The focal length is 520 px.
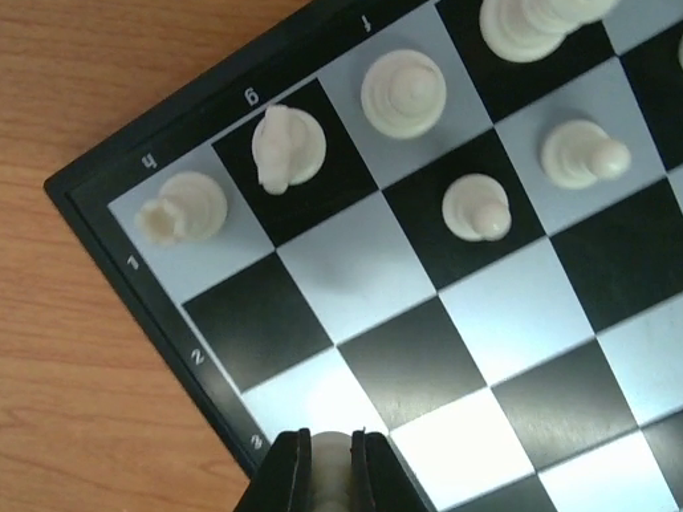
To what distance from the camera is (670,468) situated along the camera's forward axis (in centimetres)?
14.8

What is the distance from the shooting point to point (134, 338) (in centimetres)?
16.3

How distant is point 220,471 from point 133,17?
143 mm

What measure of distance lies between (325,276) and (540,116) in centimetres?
6.6

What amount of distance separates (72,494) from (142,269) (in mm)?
98

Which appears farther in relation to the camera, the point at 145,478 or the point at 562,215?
the point at 145,478

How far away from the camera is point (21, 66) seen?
14.5 cm

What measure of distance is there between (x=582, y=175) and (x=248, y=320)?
0.091m

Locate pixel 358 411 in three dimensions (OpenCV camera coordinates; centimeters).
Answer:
(0.5, 4.5, 14.8)

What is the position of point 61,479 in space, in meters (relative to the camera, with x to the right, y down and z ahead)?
(-0.099, 0.079, 0.176)

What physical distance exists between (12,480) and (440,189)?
178mm

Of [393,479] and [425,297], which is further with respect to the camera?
[425,297]

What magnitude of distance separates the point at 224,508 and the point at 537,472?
105 mm

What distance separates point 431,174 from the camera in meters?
0.131

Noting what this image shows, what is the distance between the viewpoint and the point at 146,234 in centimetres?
10.9

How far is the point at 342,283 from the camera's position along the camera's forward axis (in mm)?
139

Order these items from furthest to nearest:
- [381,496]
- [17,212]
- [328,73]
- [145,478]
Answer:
1. [145,478]
2. [17,212]
3. [328,73]
4. [381,496]

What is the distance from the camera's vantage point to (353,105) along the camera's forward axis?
0.420ft

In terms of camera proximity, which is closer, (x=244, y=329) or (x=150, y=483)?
(x=244, y=329)

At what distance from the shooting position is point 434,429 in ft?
0.486

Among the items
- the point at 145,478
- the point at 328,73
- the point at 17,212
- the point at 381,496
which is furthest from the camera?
the point at 145,478

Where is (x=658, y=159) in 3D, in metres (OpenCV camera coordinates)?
(0.077, -0.023, 0.128)

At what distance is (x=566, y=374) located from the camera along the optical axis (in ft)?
0.467
